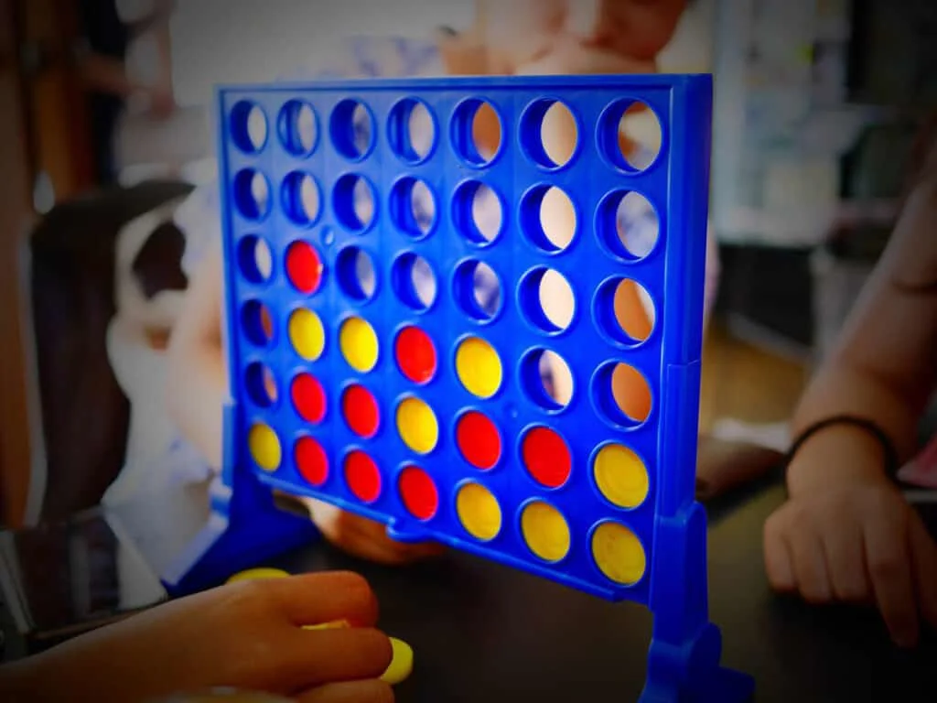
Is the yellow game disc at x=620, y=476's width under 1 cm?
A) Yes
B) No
B
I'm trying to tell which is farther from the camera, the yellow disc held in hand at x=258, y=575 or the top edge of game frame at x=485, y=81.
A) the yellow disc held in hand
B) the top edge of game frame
A
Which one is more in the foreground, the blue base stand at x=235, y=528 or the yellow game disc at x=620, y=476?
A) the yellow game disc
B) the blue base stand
A
